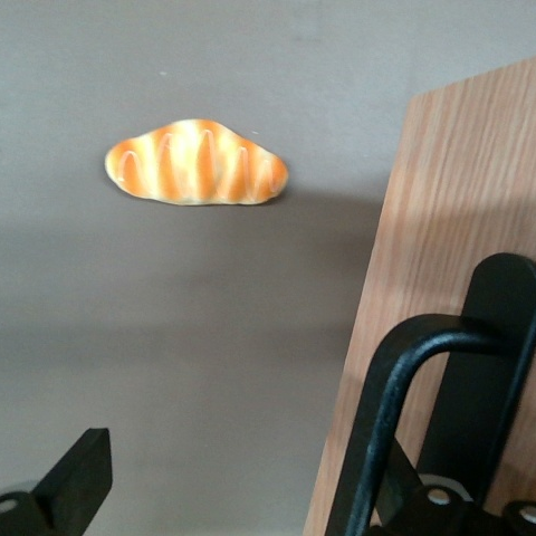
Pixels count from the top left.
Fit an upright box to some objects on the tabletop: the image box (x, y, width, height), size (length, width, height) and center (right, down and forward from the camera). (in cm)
1. toy bread loaf: [105, 119, 183, 86], [13.0, 6.0, 3.8], [-5.3, -7.9, 33.0] cm

